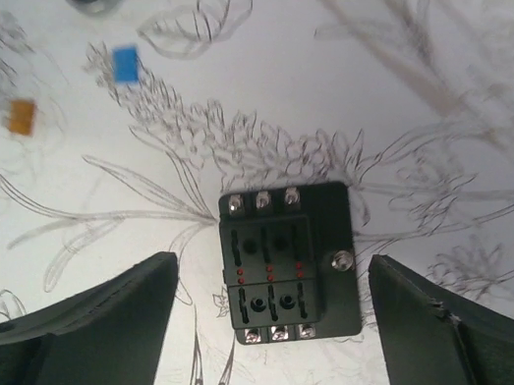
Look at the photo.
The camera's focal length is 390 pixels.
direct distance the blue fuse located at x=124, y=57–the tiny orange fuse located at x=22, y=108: 6.8 centimetres
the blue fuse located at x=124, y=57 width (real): 1.4 centimetres
